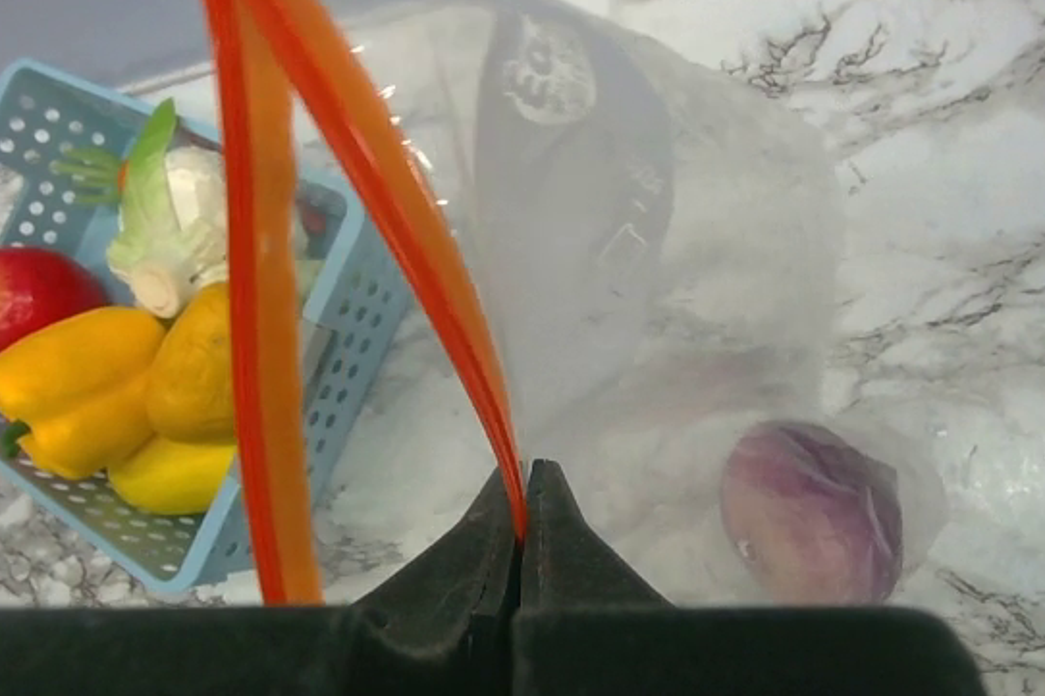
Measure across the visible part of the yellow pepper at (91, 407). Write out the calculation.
Actual size ≈ 7.3 cm
Endpoints: (53, 324), (117, 462)
Size in pixels = √((117 - 53)² + (462 - 324)²) = 152 px
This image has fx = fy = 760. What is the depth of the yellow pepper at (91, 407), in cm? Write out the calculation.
Depth = focal length × actual size / size in pixels = 760 × 7.3 / 152 = 36.5 cm
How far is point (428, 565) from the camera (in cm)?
9.4
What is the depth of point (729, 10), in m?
0.394
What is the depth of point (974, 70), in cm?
34.8
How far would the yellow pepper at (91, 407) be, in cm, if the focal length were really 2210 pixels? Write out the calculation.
Depth = focal length × actual size / size in pixels = 2210 × 7.3 / 152 = 106.1 cm
